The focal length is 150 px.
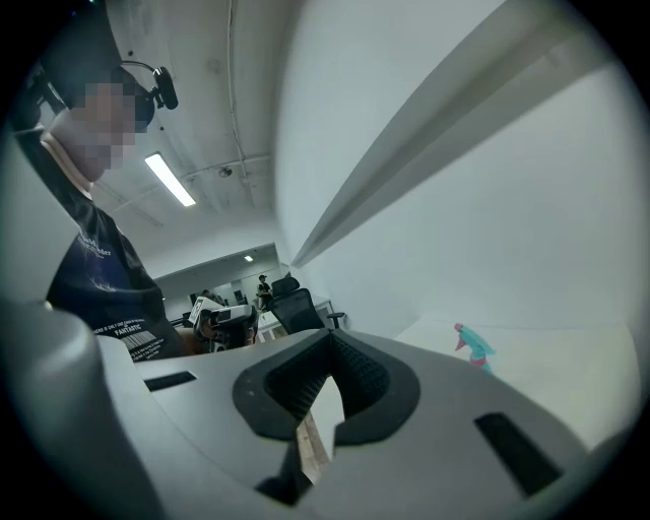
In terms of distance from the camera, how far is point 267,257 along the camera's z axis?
183.83 inches

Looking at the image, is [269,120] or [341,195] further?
[269,120]

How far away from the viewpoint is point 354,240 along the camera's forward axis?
0.972 meters

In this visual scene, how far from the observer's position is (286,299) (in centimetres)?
155.5

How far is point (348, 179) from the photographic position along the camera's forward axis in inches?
23.29

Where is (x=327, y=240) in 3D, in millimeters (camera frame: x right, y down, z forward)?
(-27, -142, 1372)

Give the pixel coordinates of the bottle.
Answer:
[473,347]

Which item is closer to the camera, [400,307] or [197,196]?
[400,307]

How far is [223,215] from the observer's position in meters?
2.985

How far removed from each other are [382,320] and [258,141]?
2.492 meters

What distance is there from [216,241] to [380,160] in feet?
11.579

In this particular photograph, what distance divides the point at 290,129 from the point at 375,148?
0.953 m

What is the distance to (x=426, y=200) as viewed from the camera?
46.9 cm

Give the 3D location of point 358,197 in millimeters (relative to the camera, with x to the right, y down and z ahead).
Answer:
(150, -319, 802)

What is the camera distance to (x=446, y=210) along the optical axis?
414 mm

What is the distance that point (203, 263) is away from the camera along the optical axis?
107.25 inches

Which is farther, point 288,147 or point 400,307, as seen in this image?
point 288,147

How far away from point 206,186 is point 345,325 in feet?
10.081
